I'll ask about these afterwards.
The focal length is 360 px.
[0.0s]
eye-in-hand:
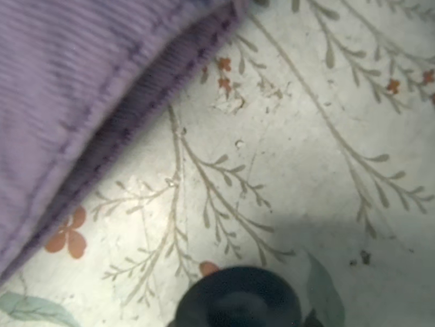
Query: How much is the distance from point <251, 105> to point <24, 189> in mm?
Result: 60
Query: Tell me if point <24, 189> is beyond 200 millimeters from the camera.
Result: no
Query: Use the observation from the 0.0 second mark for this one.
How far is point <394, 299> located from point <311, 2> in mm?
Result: 86
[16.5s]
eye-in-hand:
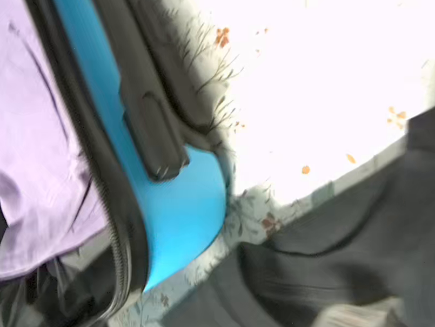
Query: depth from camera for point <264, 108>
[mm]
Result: 233
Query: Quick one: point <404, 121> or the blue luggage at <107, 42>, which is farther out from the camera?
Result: blue luggage at <107, 42>
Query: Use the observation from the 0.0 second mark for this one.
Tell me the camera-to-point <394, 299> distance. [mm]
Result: 110
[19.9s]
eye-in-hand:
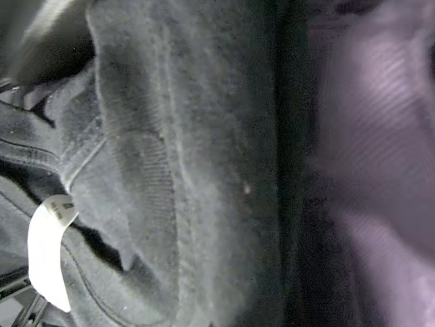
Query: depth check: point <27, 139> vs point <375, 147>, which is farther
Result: point <27, 139>
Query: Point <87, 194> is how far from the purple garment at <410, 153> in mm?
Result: 110
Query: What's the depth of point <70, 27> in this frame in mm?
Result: 216
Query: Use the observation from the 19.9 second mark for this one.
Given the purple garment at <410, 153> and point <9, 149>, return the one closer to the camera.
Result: purple garment at <410, 153>
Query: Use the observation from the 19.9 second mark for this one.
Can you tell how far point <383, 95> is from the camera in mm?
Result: 68
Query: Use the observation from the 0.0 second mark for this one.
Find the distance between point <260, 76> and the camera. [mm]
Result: 103
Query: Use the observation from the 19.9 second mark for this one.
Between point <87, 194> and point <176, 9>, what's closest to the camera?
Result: point <176, 9>
